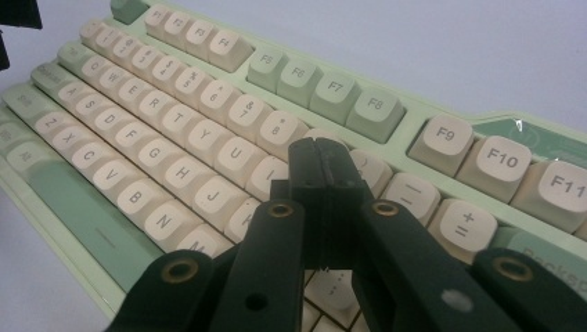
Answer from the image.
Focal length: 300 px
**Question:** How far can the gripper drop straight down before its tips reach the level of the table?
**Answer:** The drop is 3.2 cm.

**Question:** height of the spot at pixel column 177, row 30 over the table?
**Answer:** Its height is 3.8 cm.

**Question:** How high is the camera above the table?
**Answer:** It's 13.2 cm up.

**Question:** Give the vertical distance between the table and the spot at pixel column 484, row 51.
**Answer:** It's 0.0 cm up.

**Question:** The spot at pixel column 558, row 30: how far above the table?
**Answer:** It's 0.0 cm up.

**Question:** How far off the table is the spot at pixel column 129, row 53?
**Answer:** It's 3.5 cm up.

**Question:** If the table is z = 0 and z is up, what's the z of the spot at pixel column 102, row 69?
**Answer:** Its height is 3.2 cm.

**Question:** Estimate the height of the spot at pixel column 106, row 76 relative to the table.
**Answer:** Its height is 3.2 cm.

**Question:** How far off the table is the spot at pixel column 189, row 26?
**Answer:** Its height is 3.8 cm.

